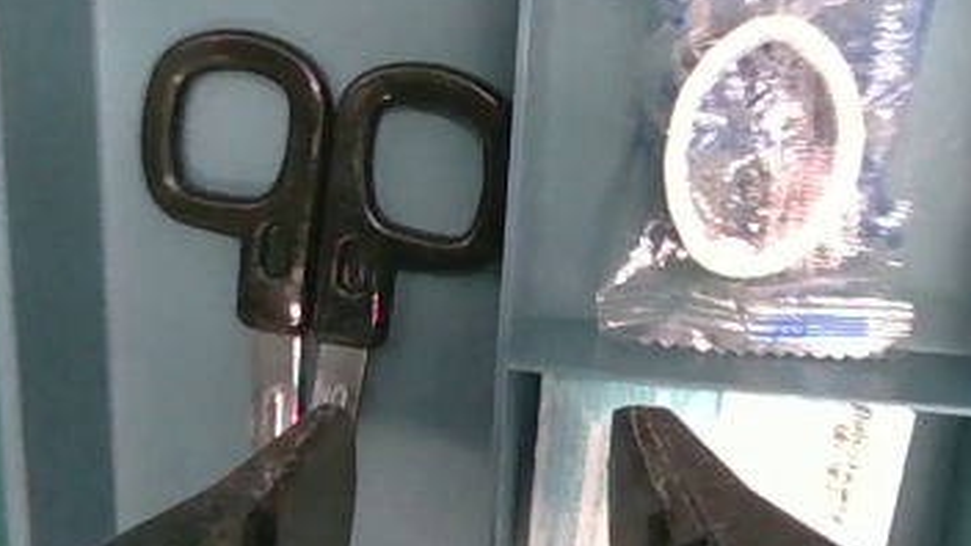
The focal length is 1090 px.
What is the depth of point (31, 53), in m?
0.16
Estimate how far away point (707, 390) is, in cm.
16.0
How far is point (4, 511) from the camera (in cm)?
17.3
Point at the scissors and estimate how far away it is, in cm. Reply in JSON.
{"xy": [321, 266], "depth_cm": 17.5}
